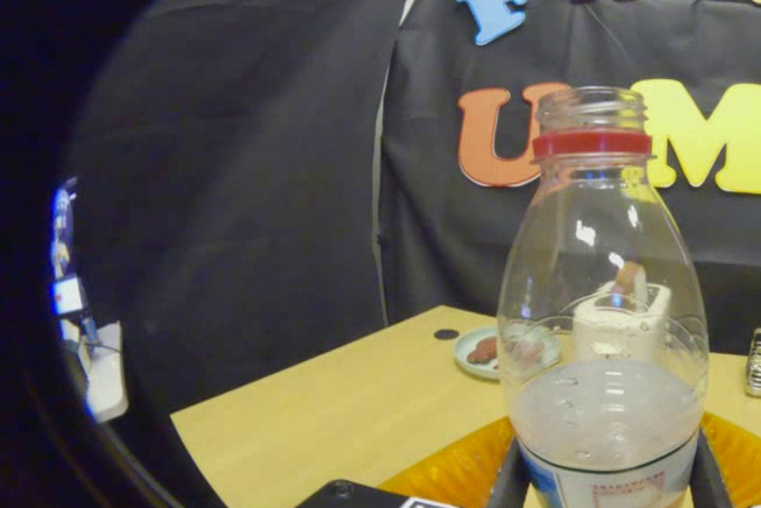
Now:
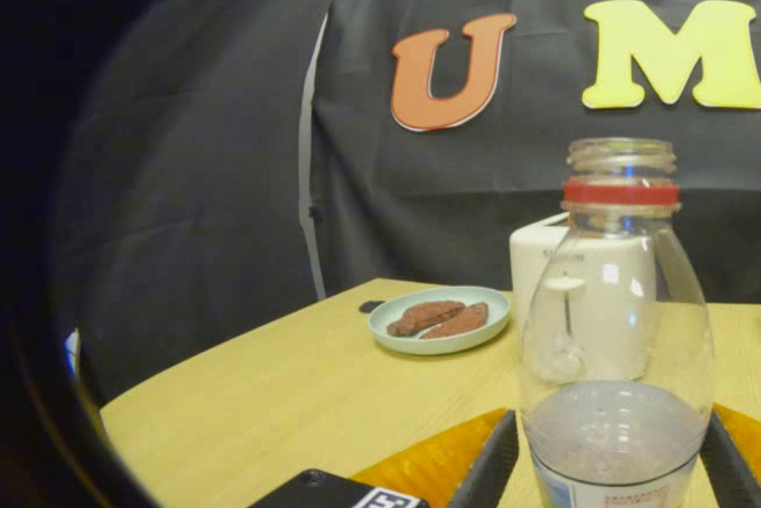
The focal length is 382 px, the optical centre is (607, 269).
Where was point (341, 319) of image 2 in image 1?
[419, 345]
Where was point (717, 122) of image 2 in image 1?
[733, 205]
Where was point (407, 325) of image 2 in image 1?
[483, 355]
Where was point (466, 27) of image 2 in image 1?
[525, 91]
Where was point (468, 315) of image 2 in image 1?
[530, 351]
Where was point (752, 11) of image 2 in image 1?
out of view
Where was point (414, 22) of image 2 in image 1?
[477, 75]
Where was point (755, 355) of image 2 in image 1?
[732, 396]
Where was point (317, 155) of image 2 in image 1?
[386, 192]
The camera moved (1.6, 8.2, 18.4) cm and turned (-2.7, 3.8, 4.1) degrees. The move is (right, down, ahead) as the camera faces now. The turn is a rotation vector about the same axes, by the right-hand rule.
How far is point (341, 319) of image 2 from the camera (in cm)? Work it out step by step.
Match in image 1: (419, 345)
Lens distortion: too large to triangulate
Depth by eye ≈ 52.1 cm
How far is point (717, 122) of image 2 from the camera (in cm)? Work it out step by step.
Match in image 1: (733, 205)
Lens distortion: too large to triangulate
Depth by eye ≈ 59.6 cm
